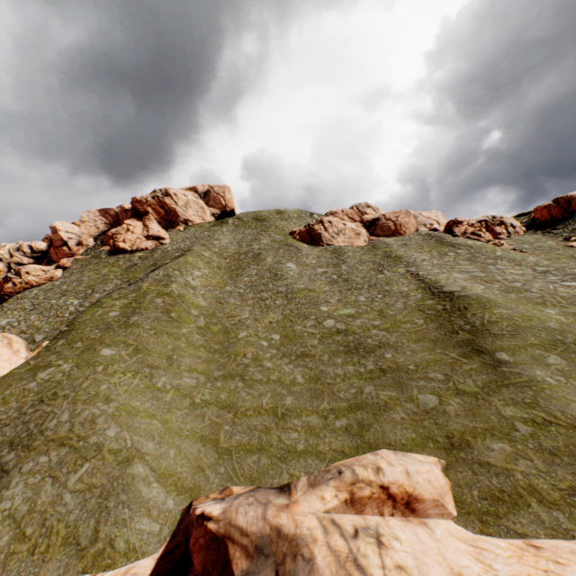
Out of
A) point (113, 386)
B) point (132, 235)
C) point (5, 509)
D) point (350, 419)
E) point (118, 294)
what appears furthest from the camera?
point (132, 235)

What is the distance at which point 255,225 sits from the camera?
7050cm

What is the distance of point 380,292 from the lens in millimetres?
34188

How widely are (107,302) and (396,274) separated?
3491cm

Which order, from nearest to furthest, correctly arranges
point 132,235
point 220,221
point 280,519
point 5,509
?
point 280,519 < point 5,509 < point 132,235 < point 220,221

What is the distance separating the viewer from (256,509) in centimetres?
1073

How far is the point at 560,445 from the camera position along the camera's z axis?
1323 cm

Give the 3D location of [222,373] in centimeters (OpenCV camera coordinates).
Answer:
(-536, 706, 2364)

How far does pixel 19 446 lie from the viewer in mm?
15492

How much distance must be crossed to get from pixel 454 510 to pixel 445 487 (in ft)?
2.70

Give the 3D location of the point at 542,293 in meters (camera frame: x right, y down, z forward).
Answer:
(24.10, 0.55, 27.30)

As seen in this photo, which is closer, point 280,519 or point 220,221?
point 280,519

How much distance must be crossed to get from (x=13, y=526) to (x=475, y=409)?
22645 mm

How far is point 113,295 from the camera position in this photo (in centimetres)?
3425

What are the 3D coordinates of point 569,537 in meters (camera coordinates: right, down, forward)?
(10.05, 8.92, 10.29)

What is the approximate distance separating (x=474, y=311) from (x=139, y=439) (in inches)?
1050

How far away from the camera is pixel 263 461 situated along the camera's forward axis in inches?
627

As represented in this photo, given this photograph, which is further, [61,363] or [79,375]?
[61,363]

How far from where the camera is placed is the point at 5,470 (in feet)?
47.1

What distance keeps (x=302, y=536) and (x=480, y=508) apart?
7.71 meters

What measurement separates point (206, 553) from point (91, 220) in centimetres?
8120

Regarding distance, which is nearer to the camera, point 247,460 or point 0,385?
point 247,460

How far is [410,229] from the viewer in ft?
180
